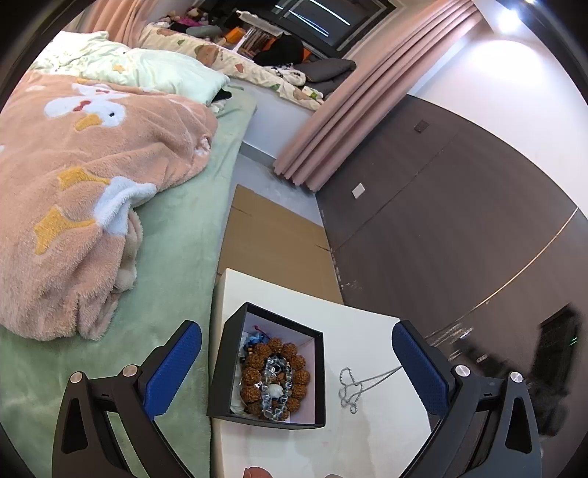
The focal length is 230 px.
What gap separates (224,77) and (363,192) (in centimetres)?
104.8

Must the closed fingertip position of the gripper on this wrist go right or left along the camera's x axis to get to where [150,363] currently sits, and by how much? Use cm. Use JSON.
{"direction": "left", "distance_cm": 5.6}

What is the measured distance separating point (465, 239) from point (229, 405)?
0.95 m

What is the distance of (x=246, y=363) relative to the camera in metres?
0.21

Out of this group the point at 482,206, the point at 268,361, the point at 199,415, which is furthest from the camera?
the point at 482,206

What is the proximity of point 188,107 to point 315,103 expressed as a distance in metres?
1.23

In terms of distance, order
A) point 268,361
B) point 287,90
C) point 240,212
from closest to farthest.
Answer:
point 268,361, point 240,212, point 287,90

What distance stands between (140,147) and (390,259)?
104.8 centimetres

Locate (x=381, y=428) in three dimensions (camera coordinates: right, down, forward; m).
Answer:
(0.143, 0.285, 0.275)

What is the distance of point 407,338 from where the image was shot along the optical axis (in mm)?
90

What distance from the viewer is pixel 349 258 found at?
1.27m

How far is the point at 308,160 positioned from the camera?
1.53 m

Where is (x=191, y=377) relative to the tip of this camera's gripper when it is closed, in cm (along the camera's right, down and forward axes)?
(-10.6, 8.9, 6.0)

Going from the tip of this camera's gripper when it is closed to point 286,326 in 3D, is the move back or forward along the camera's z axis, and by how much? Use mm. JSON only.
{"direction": "forward", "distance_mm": 115}

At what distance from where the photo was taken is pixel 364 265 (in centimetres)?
115.4

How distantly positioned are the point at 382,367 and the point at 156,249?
16.77 inches

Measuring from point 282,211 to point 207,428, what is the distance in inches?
51.34

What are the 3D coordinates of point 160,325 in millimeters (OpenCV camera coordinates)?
(-143, 73, 201)

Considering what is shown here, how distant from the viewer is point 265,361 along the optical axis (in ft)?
0.73

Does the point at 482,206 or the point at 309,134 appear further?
the point at 309,134

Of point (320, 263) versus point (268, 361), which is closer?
point (268, 361)

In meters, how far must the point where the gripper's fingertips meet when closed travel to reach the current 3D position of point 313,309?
0.24

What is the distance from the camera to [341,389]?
291 millimetres

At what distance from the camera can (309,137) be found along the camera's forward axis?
136.9cm

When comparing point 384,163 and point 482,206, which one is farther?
point 384,163

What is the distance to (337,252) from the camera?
1371 millimetres

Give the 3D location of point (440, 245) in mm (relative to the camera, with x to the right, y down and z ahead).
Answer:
(610, -47, 813)
